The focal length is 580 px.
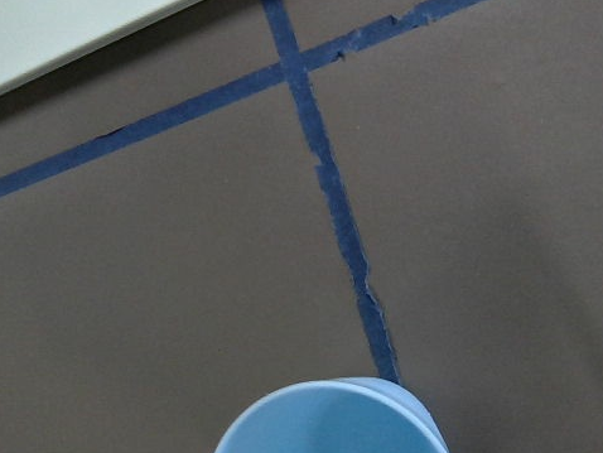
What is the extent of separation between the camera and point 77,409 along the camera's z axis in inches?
10.82

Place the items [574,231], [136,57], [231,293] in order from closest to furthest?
[574,231], [231,293], [136,57]

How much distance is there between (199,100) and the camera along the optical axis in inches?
10.85

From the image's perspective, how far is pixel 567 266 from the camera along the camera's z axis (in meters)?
0.230

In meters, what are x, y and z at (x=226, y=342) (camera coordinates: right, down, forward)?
(-0.034, 0.052, 0.260)

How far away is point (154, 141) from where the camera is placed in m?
0.279

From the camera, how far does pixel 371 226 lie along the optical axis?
0.250 m

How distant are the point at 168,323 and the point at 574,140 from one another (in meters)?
0.191

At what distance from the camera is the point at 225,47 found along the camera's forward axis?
27.5 cm

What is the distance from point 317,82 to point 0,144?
0.547 feet

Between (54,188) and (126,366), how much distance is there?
3.76 inches

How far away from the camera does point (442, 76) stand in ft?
0.819

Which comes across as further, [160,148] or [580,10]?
[160,148]

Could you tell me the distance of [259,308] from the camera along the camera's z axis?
0.258 metres

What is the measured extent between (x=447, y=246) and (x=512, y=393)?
6.4cm

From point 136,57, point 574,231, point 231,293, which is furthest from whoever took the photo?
point 136,57

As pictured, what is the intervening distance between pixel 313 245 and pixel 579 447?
132mm

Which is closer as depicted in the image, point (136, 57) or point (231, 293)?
point (231, 293)

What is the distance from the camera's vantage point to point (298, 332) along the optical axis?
253 mm

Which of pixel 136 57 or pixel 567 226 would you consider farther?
pixel 136 57

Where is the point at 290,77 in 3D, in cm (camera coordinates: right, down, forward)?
(-0.5, -6.7, 26.6)

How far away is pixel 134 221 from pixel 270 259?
0.231 feet

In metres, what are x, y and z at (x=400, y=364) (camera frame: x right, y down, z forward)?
(0.041, 0.057, 0.241)
